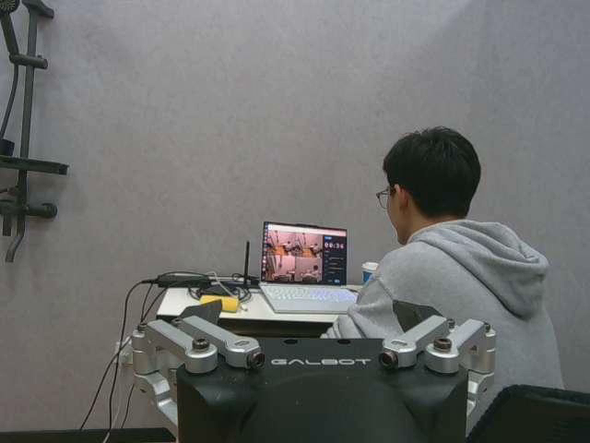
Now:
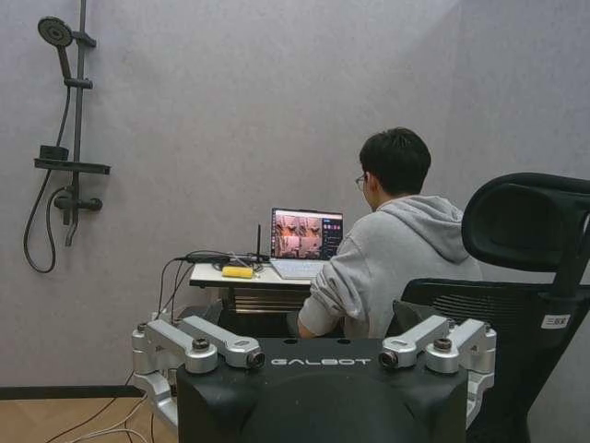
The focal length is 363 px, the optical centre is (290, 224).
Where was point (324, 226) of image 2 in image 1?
[324, 244]
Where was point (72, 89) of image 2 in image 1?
[20, 67]
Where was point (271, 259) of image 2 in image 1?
[261, 284]
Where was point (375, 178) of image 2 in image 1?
[407, 193]
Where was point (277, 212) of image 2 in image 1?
[269, 227]
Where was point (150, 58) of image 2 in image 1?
[121, 36]
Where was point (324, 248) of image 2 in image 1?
[325, 271]
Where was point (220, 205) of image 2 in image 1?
[202, 215]
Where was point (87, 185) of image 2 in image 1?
[37, 186]
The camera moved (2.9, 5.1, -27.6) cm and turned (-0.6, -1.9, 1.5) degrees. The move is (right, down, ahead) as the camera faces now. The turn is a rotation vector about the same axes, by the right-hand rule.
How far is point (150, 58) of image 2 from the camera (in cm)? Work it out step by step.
In image 1: (121, 36)
Lens distortion: small
Corrected for the turn = (121, 36) rotated by (0.6, 1.9, -1.5) degrees = (130, 38)
Disparity in x = 130 - 150 = -20 px
Pixels from centre = 130 - 290 = -160 px
Depth = (focal length * move right - pixels from centre * move ahead) / disparity = (363 * 2.9 - (-160) * (-27.6)) / (-20) = (1052.7 - 4416) / (-20) = -3363.3 / (-20) = 168.2 cm
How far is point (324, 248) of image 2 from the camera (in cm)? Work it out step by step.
In image 1: (325, 271)
Lens distortion: small
Corrected for the turn = (325, 271) rotated by (0.6, 1.9, -1.5) degrees = (338, 266)
Disparity in y = 266 - 248 = 18 px
Pixels from centre = 266 - 224 = 42 px
Depth = (focal length * move down - pixels from centre * move ahead) / disparity = (363 * 5.1 - 42 * (-27.6)) / 18 = (1851.3 - (-1159.2)) / 18 = 3010.5 / 18 = 167.2 cm
